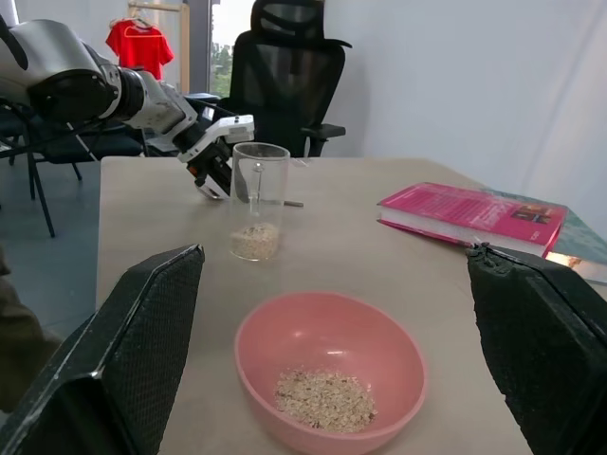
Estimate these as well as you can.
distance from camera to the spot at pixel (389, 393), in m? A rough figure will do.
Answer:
About 0.27 m
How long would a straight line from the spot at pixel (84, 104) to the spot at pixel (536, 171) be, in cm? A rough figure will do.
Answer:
About 96 cm
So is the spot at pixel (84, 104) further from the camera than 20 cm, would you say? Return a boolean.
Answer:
True
